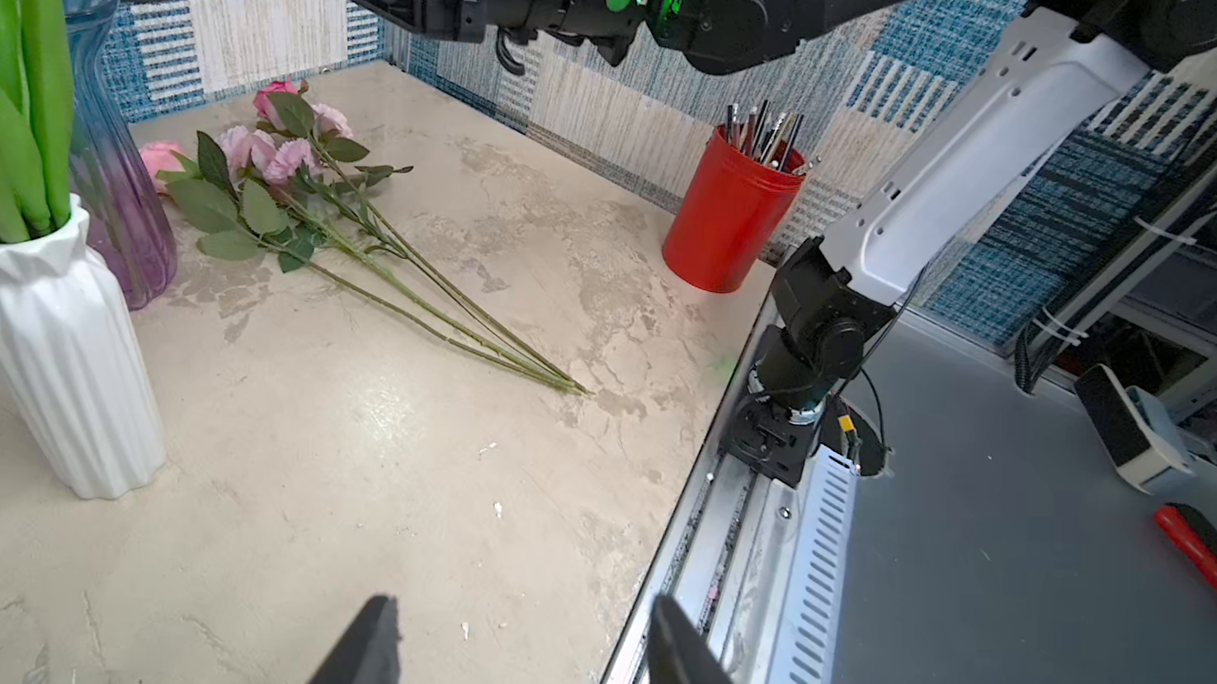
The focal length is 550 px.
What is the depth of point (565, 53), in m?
0.84
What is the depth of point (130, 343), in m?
0.31
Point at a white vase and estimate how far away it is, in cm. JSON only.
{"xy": [49, 309], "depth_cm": 25.9}
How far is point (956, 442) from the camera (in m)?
0.56
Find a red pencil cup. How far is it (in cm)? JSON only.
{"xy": [737, 199], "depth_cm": 59.6}
